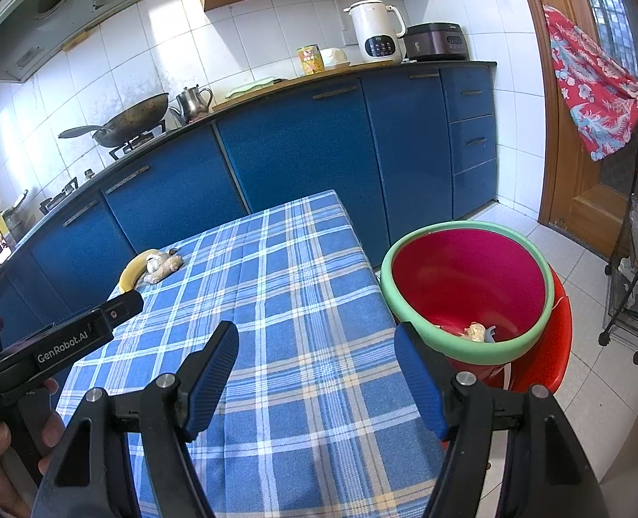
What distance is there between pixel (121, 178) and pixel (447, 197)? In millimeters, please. 1233 millimeters
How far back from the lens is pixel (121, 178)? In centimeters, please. 58.2 centimeters
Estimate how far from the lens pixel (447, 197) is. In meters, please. 1.094 meters
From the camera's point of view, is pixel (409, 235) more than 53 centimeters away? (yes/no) no
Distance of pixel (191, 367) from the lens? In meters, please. 0.079 meters
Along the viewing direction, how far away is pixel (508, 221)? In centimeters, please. 112.6 centimeters
